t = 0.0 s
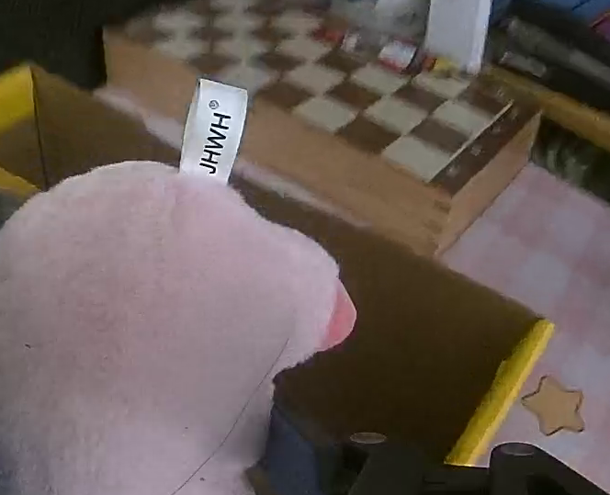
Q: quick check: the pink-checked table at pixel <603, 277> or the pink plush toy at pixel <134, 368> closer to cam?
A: pink plush toy
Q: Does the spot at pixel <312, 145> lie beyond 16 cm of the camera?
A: yes
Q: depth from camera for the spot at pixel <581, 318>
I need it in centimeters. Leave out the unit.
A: 36.4
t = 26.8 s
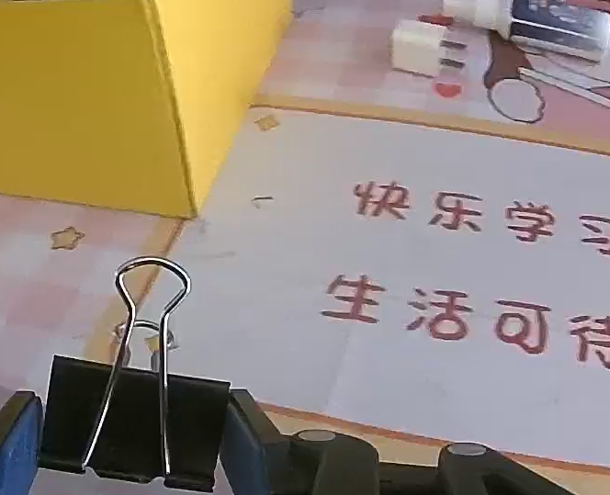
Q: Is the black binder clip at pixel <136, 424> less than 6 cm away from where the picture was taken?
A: no
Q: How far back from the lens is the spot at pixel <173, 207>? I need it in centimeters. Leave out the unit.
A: 32.4
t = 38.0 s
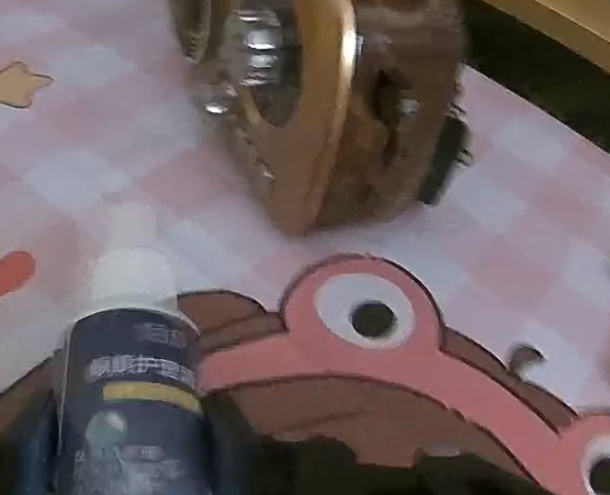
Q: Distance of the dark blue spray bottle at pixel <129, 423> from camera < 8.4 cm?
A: no
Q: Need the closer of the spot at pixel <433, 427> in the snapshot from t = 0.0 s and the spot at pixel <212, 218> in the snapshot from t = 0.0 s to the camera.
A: spot at pixel <212, 218> in the snapshot from t = 0.0 s
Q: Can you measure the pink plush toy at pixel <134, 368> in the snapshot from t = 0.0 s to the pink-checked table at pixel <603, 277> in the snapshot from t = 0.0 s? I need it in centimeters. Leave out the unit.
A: 35.3
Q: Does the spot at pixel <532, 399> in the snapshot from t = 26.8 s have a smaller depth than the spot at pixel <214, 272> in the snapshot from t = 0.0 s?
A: no
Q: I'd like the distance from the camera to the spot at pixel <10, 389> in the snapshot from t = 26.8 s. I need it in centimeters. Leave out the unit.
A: 26.0
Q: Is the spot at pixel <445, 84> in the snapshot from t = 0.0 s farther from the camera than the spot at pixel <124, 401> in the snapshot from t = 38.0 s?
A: yes
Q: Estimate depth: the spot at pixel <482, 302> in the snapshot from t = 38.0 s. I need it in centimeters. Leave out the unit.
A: 21.7
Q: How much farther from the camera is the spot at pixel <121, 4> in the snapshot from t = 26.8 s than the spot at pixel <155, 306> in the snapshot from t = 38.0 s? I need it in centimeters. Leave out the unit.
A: 10.6
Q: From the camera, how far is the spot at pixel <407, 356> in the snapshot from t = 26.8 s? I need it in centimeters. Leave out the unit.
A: 27.2
